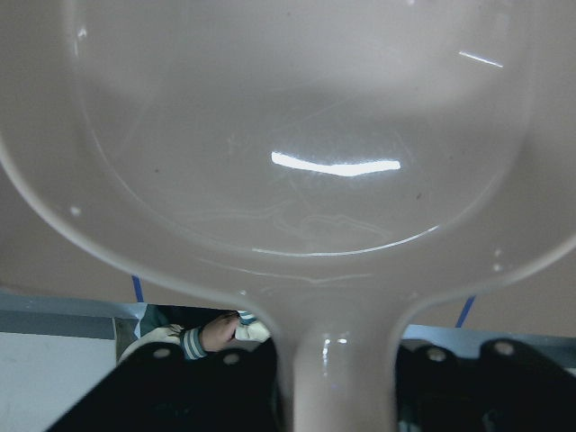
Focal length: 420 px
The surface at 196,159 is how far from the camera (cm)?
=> Approx. 18.9 cm
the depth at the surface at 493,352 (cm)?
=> Approx. 9.8 cm
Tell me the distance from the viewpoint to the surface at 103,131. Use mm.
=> Approx. 180 mm
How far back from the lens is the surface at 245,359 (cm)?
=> Approx. 10.2 cm
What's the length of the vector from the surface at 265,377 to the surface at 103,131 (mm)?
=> Approx. 133 mm
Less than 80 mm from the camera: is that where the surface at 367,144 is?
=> No
